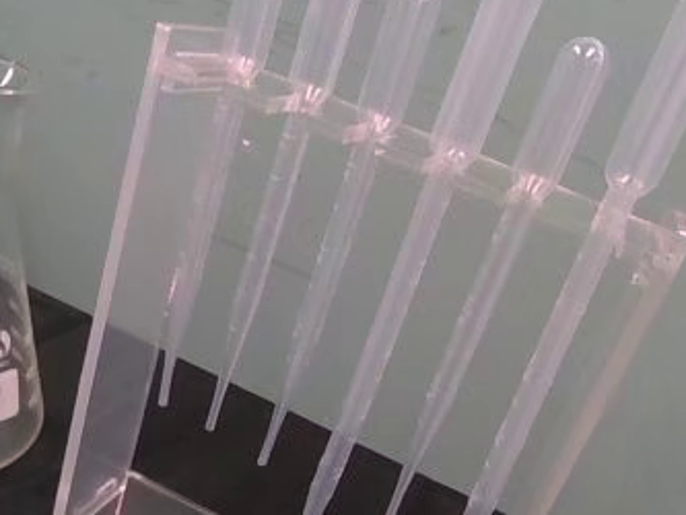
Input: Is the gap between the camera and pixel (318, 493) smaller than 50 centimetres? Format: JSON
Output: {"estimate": true}
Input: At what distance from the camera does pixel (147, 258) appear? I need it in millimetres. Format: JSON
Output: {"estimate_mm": 269}
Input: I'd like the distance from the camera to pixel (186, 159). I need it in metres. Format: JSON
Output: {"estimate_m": 0.265}
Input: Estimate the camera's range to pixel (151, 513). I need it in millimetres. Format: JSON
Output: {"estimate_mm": 324}
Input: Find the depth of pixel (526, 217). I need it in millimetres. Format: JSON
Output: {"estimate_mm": 228}
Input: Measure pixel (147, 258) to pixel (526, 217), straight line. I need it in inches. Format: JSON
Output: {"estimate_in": 4.8}
